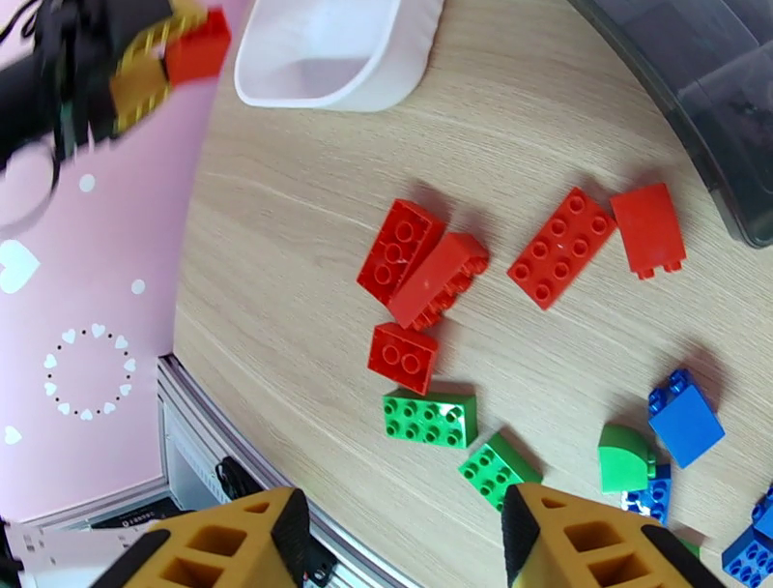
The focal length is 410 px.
With the camera looking straight north, which compass direction, west or east, leads from the red lego at pixel (x=570, y=240) toward the green lego at pixel (x=436, y=419)? west
Which direction, right or left, would a camera pan that heads away from the blue lego at pixel (x=682, y=419)? left
If the blue lego at pixel (x=682, y=419) were nudged slightly leftward in the image, would it get farther sideways from the green lego at pixel (x=436, y=419)? no
If the camera were focused on the green lego at pixel (x=436, y=419), would switching to the blue lego at pixel (x=682, y=419) mean focusing farther away? no
Suppose the blue lego at pixel (x=682, y=419) and the green lego at pixel (x=436, y=419) were aligned directly in front of the lens, one behind the other. Which would be hidden, the green lego at pixel (x=436, y=419) or the blue lego at pixel (x=682, y=419)? the green lego
